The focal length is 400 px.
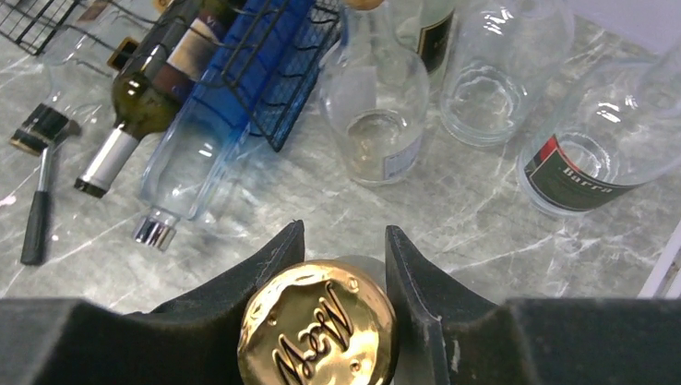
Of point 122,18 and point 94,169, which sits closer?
point 94,169

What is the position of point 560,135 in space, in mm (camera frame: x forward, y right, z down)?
(298, 169, -44)

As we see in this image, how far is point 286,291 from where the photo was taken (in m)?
0.09

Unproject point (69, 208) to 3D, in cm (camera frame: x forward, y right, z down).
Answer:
(46.1, -30.4, 1.7)

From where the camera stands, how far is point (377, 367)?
80mm

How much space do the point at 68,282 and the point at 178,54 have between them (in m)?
0.27

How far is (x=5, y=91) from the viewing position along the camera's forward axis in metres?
0.52

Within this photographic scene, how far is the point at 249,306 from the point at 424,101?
0.26 m

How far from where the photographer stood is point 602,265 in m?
0.38

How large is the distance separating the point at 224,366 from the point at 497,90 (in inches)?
13.58

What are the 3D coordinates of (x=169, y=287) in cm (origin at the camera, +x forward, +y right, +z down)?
(42.0, -17.5, 9.7)

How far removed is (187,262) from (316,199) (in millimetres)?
149

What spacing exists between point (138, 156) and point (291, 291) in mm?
448

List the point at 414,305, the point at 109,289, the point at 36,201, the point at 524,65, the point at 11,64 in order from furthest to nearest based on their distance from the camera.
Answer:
the point at 11,64, the point at 36,201, the point at 109,289, the point at 524,65, the point at 414,305

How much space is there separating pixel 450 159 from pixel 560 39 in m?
0.16

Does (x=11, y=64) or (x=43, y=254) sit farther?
(x=11, y=64)

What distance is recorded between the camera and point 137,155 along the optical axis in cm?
47.1

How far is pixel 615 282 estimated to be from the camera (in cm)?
36.9

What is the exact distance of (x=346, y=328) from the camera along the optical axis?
8.3cm

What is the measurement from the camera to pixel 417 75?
0.29m

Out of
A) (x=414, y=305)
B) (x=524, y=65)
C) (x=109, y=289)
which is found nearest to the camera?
(x=414, y=305)

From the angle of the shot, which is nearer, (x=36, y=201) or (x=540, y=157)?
(x=540, y=157)

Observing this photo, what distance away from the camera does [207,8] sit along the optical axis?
432 mm
